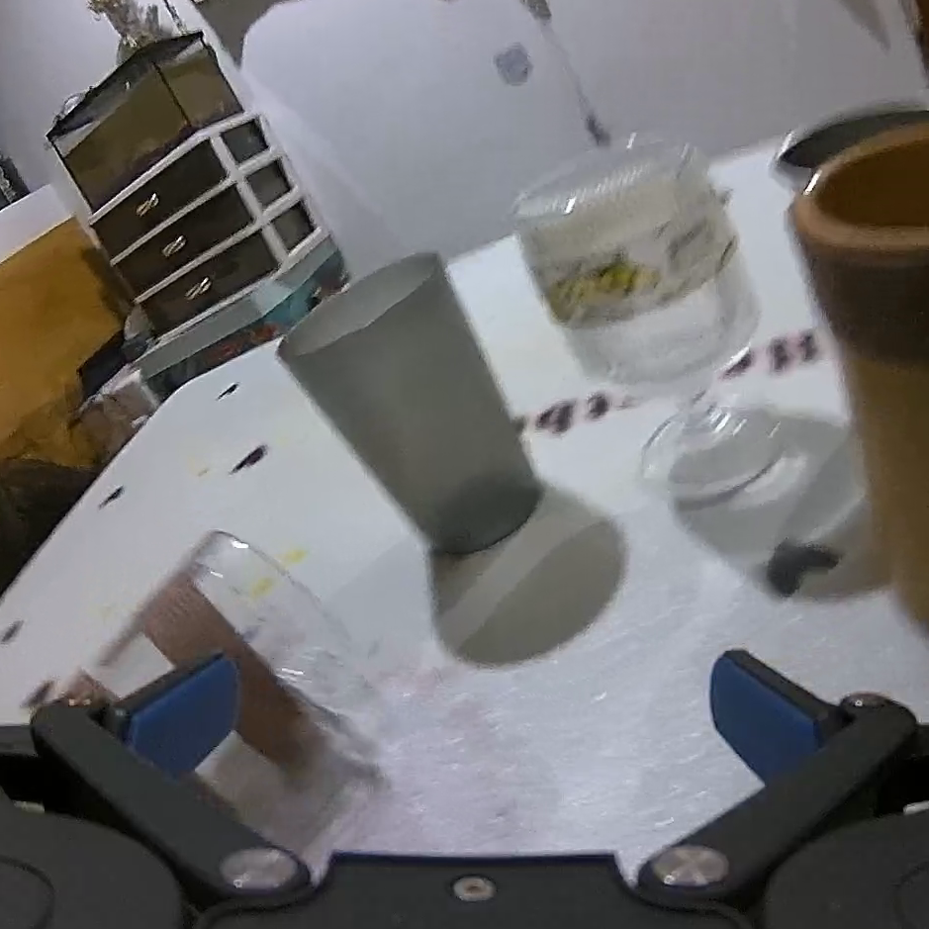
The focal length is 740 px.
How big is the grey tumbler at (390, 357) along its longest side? roughly 12.3 cm
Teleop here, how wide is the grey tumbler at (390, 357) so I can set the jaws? roughly 6.1 cm
